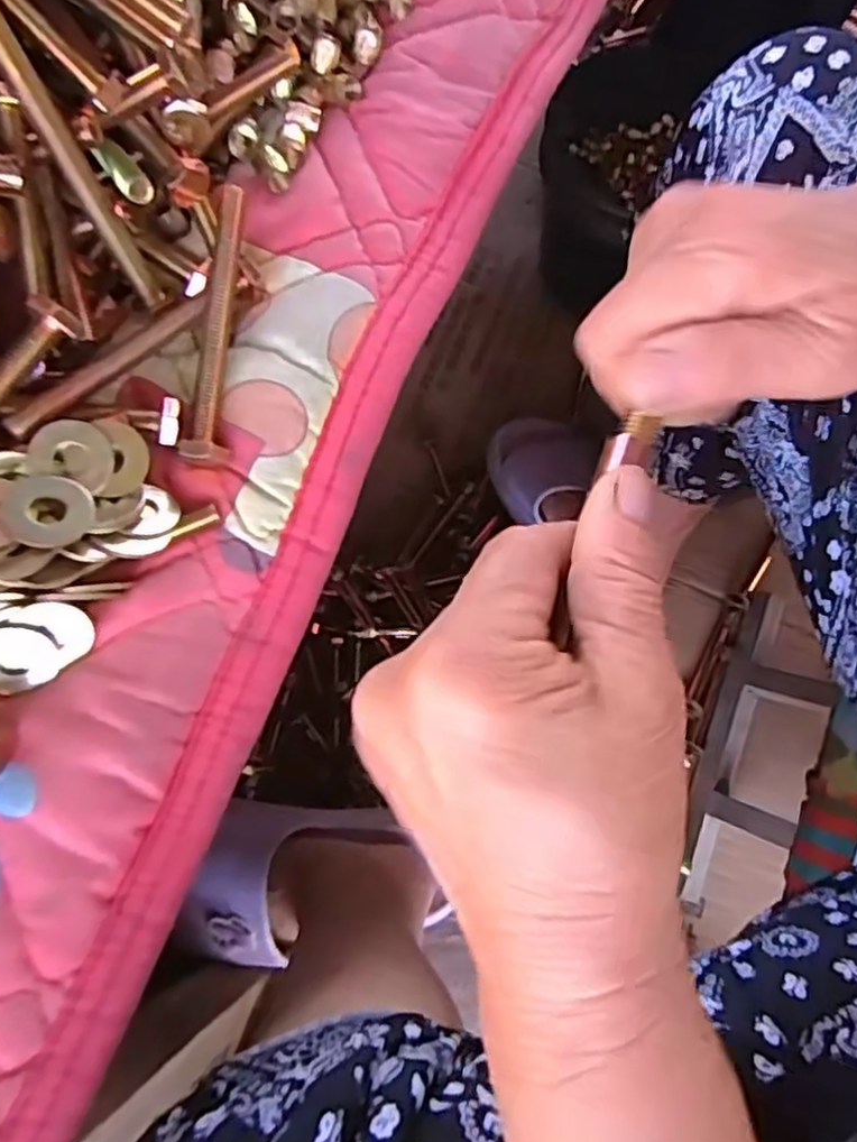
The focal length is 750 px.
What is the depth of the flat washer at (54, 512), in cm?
23.1
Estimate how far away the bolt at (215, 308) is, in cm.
26.9
